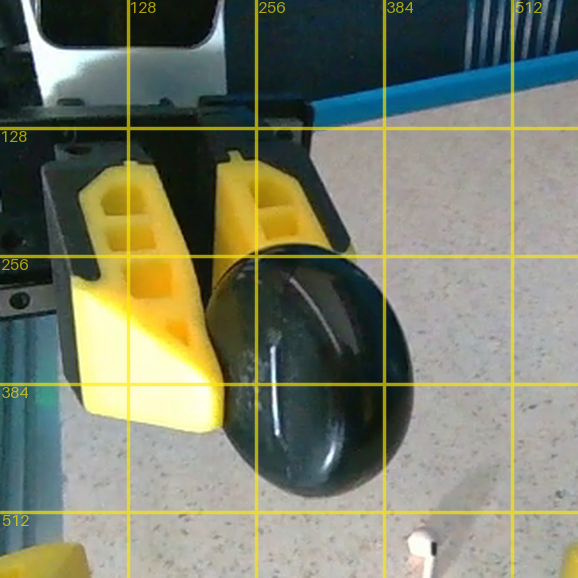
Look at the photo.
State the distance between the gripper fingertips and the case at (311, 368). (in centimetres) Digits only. 3.7
